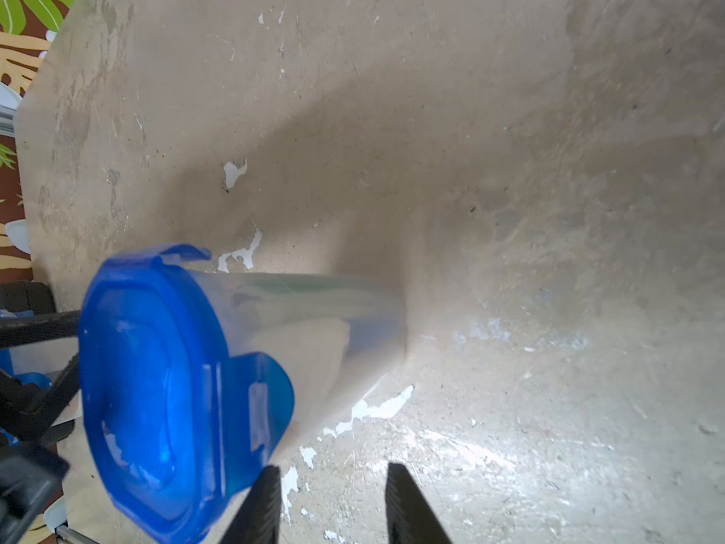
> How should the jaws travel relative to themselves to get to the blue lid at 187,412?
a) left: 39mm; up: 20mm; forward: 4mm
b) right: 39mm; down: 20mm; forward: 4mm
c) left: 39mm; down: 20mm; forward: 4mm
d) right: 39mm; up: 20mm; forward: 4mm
a) left: 39mm; up: 20mm; forward: 4mm
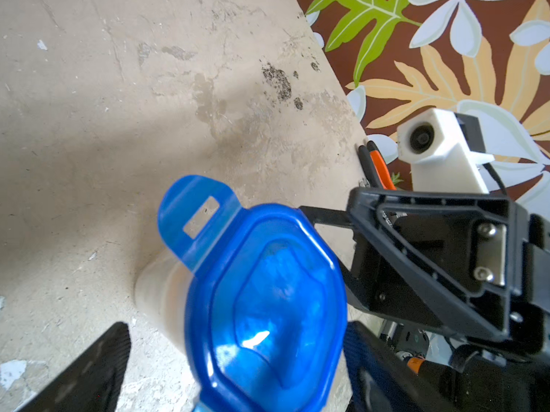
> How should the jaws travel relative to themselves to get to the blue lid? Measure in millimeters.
Right: 10mm; up: 8mm; forward: 8mm.
